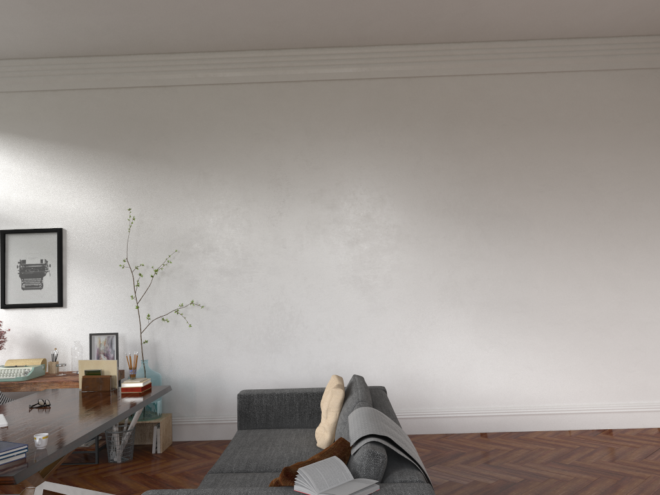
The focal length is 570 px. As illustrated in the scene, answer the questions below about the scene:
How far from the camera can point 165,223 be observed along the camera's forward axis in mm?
5902

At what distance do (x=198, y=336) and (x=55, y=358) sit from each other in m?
1.39

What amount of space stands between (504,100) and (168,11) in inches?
134

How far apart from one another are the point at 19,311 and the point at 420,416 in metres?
4.23

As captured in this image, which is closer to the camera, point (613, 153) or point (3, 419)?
point (3, 419)

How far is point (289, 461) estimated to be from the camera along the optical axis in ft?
12.1

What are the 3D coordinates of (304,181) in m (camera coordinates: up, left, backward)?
(0.81, 0.26, -5.90)

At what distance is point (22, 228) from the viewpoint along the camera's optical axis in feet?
19.4

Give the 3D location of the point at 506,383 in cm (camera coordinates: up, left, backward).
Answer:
(-125, -179, -577)

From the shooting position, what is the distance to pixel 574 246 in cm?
583

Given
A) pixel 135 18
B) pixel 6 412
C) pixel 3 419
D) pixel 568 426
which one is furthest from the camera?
pixel 568 426

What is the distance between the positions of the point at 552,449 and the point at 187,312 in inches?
146

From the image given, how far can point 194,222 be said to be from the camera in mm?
5897

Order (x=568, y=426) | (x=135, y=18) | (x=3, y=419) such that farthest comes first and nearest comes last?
(x=568, y=426)
(x=135, y=18)
(x=3, y=419)

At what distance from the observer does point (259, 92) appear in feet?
19.5

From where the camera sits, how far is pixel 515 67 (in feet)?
19.4

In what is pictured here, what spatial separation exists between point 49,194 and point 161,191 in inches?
46.1

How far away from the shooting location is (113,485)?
4471 millimetres

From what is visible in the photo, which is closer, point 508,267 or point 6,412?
point 6,412

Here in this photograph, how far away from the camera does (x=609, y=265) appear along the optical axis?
19.1ft

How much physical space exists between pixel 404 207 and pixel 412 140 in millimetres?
701

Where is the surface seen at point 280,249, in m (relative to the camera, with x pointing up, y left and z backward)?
(0.11, 0.51, -5.87)

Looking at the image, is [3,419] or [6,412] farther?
[6,412]
